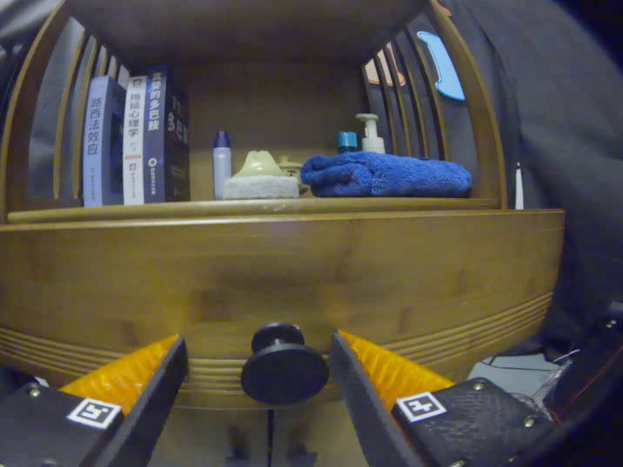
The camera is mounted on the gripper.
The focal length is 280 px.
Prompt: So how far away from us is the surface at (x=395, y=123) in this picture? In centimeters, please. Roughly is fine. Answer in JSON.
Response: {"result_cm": 49}

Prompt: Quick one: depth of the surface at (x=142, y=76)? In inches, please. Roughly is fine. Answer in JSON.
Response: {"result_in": 13}

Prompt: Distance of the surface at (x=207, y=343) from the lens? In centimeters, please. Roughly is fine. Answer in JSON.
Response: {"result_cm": 15}

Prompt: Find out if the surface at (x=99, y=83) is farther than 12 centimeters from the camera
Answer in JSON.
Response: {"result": true}

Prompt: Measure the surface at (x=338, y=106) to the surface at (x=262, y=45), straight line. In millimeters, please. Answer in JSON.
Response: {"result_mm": 227}

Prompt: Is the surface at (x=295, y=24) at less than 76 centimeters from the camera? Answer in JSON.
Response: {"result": true}

